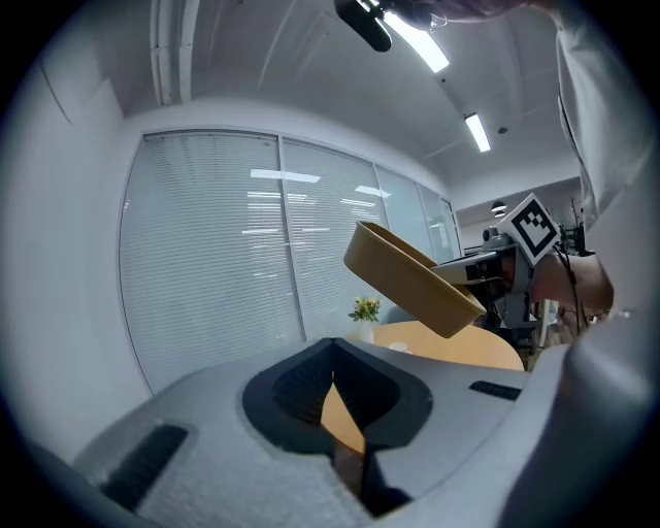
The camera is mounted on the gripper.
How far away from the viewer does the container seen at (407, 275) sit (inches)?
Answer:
5 in
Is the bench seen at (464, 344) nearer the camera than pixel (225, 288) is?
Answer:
Yes
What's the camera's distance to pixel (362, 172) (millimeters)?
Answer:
1544 mm
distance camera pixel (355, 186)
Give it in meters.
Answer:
1.45 m
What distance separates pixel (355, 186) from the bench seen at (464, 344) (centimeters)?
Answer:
152 cm
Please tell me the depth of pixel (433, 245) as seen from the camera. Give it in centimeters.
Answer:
226 cm
